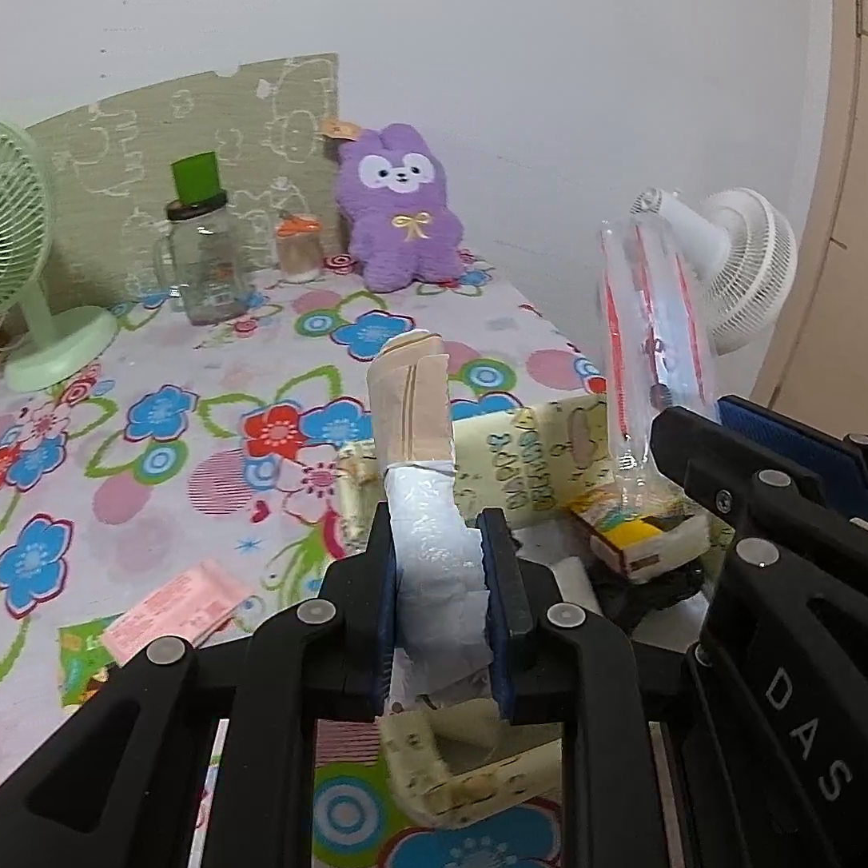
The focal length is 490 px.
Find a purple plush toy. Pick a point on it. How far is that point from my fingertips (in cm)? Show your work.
Where the fingertips would meet: pixel (433, 520), depth ≈ 13.1 cm
Purple plush toy: pixel (391, 189), depth ≈ 52.9 cm
Ahead = object depth - fingertip depth = 52.9 - 13.1 = 39.8 cm
Right of the fingertips ≈ -4.9 cm
Down from the fingertips ≈ -26.8 cm
Total distance = √(ahead² + right² + down²) = √(39.8² + (-4.9)² + (-26.8)²) = 48.2 cm
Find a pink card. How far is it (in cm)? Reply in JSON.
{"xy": [196, 600], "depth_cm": 23.5}
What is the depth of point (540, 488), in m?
0.258
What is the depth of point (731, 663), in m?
0.057
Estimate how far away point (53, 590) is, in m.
0.242
